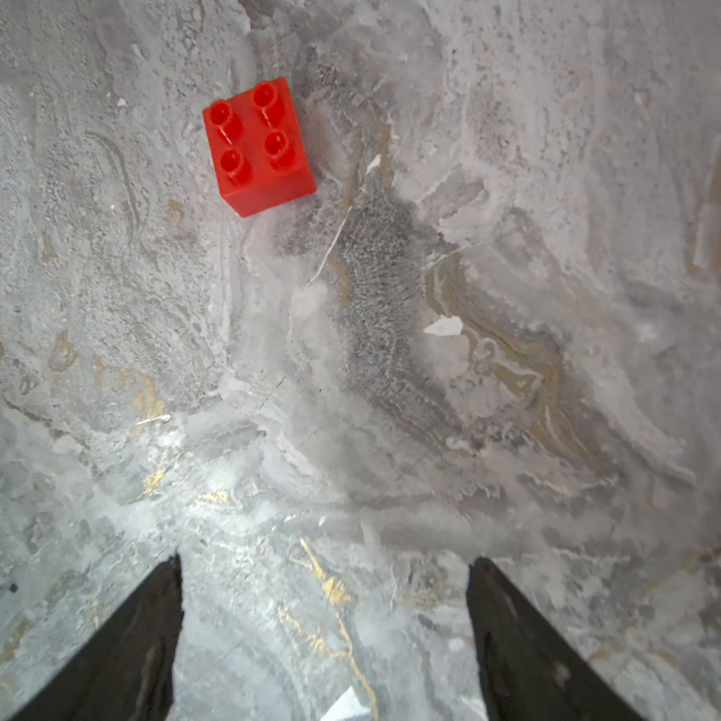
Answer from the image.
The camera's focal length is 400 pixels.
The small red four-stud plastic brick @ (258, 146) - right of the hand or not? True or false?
False.
